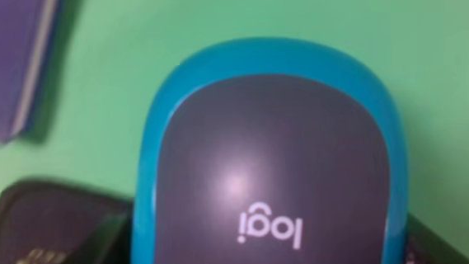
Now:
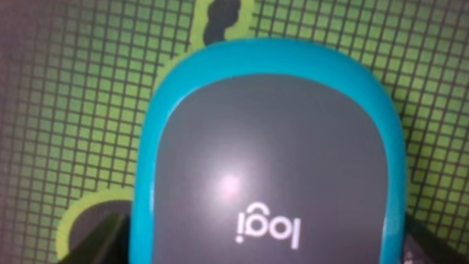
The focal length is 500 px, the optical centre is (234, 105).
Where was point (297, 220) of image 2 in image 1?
moved
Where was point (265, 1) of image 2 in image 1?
out of view
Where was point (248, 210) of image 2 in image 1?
moved
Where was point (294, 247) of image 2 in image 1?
moved
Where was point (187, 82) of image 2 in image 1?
moved
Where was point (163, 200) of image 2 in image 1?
moved
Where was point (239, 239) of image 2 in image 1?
moved
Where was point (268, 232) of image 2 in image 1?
moved
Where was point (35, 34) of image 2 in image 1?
out of view
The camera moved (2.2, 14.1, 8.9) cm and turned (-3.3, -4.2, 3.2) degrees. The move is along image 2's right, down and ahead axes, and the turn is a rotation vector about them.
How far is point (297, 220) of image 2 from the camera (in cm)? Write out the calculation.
Same point in image 1: it moved, so can't triangulate
Estimated depth ≈ 9.3 cm
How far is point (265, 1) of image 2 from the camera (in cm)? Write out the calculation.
Same point in image 1: out of view, so can't triangulate
Estimated depth ≈ 13.4 cm
